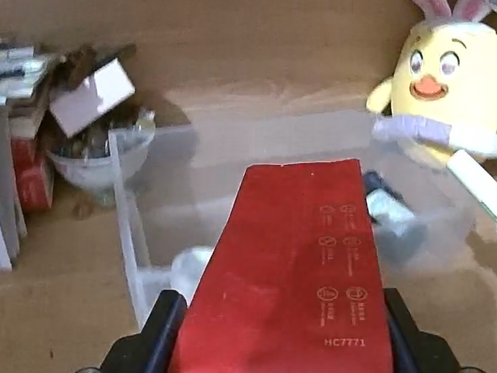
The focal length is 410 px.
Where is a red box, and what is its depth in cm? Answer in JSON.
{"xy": [288, 291], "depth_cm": 11.1}
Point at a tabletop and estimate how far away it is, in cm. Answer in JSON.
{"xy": [12, 318], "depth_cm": 23.8}
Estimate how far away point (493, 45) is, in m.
0.39
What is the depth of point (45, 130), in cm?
32.4
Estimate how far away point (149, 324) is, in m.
0.10
